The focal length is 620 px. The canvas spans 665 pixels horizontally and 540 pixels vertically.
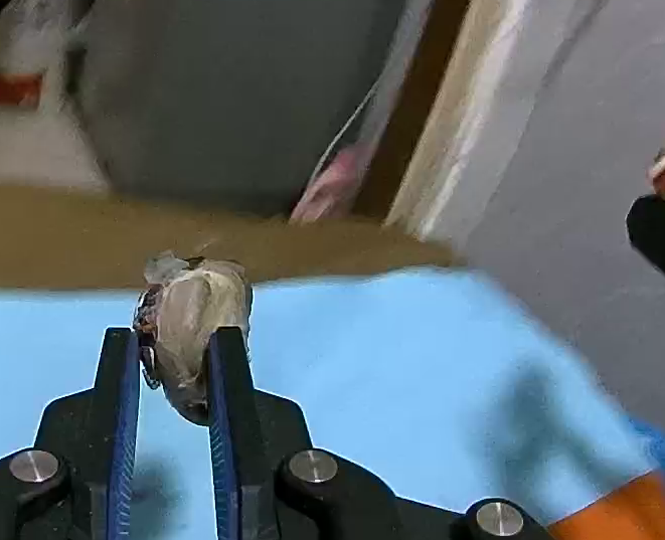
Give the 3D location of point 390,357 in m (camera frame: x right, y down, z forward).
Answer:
(0.026, 0.038, 0.266)

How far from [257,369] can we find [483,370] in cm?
10.2

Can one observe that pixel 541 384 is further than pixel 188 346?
Yes

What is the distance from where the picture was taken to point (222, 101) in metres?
1.122

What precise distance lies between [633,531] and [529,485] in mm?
55

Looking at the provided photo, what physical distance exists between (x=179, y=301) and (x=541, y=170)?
35.47 inches

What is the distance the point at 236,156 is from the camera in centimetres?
121.6

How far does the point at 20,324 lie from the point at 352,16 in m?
1.073

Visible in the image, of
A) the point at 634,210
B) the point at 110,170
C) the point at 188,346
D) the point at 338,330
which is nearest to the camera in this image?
the point at 188,346

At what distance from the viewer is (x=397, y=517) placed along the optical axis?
7.5 centimetres

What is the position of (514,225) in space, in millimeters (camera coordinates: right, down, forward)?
(300, -63, 975)

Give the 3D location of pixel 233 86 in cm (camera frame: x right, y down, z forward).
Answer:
(-17.9, -34.3, 111.1)

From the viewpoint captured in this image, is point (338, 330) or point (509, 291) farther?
point (509, 291)

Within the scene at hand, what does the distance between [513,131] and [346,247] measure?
72.6 cm

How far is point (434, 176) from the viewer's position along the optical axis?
95.8cm

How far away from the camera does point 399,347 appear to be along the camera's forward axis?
0.271 metres

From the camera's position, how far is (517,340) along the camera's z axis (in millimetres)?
292

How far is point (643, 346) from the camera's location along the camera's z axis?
77.3 cm

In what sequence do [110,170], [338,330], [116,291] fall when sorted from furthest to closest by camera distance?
[110,170] > [338,330] > [116,291]

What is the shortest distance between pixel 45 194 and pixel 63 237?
3.3 centimetres

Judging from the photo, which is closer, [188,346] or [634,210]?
[188,346]

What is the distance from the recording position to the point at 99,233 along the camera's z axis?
259 mm

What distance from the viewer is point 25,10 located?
4.106 feet
